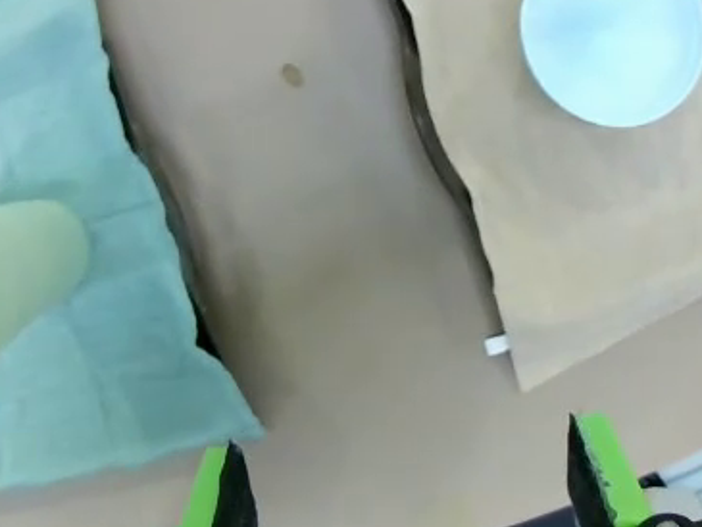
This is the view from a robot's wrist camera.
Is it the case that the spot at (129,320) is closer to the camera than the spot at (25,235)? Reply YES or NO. NO
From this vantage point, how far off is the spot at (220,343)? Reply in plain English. About 46.7 centimetres.
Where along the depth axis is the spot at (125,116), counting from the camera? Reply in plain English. About 41.6 centimetres.
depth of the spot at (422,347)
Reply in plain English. Roughly 46.3 centimetres.
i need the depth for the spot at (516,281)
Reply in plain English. It's 42.3 centimetres away.
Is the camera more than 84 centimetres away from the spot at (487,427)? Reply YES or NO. NO
